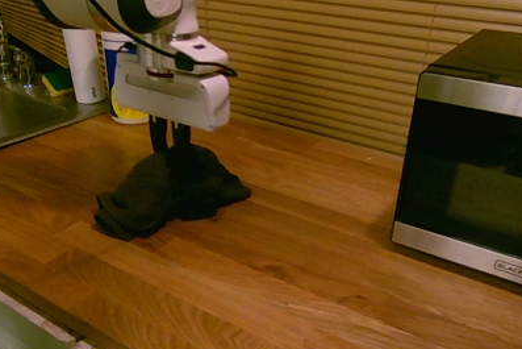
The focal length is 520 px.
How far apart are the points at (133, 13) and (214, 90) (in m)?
0.15
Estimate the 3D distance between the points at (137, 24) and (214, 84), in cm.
13.1
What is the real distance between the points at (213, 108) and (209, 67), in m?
0.05
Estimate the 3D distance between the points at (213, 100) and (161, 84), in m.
0.10
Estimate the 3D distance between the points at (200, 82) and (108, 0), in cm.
15.3
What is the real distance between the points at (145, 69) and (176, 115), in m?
0.08
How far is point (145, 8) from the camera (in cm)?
58.7
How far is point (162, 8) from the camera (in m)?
0.61
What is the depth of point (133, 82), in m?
0.77
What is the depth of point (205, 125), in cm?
71.2
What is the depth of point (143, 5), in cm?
58.5
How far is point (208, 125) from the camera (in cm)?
70.8
